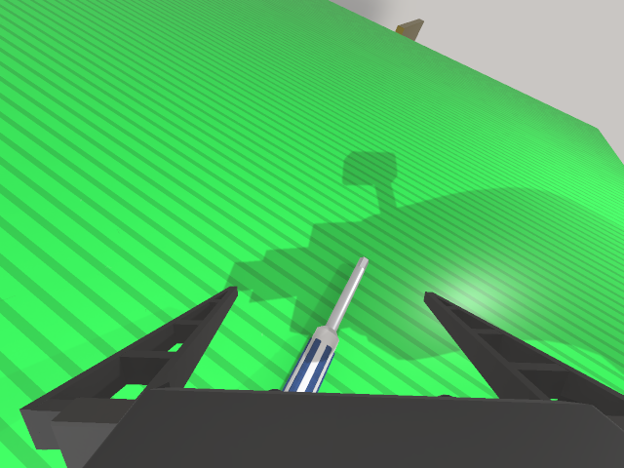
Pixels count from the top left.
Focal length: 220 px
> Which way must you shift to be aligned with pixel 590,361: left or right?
My answer: right.
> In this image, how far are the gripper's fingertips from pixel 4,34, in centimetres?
I'd put it at 42 centimetres.
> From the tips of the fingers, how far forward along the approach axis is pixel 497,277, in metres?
That'd be 0.08 metres.
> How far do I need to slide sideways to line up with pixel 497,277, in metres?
About 0.16 metres right, I think.
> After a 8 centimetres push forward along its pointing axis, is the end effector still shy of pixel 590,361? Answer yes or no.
No
